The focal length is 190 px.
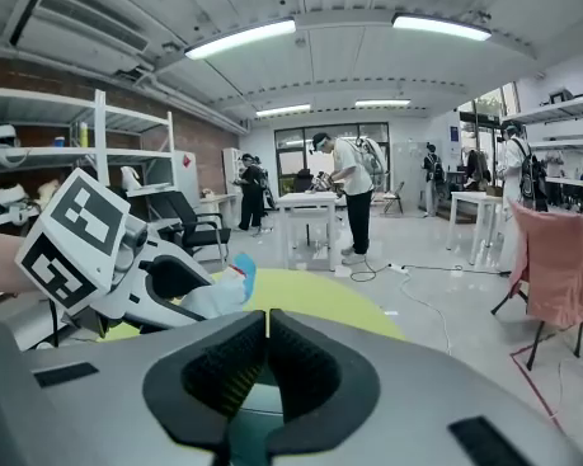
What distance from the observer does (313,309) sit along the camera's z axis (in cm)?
45.9

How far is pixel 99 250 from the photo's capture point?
0.100 m

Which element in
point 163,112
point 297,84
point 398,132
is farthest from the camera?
point 398,132

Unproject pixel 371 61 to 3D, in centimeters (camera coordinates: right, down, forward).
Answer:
(153.8, -300.7, 261.9)

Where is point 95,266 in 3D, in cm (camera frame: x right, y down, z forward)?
(-13.4, 2.6, 9.4)

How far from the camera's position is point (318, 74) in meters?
3.082

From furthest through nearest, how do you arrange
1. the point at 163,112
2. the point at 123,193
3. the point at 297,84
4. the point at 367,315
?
the point at 297,84 → the point at 163,112 → the point at 123,193 → the point at 367,315

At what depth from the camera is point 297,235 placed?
3.451 metres

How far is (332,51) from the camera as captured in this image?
2.348 m

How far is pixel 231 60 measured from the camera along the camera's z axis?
7.572ft

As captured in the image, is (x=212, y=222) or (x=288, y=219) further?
(x=288, y=219)

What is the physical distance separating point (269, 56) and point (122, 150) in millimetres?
2640

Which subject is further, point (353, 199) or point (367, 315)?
point (353, 199)

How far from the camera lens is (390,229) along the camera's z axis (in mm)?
3556

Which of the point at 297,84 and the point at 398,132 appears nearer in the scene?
the point at 297,84

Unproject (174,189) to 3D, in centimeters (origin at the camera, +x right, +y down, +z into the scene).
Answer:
(-156.5, -56.9, 226.1)

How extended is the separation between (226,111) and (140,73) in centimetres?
276.3

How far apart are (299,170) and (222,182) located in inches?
84.52

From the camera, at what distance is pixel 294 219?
2235 mm

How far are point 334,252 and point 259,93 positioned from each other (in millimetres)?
3830

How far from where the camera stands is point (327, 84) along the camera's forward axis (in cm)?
346.7

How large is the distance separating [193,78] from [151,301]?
13.369 ft

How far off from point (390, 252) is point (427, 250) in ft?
1.866
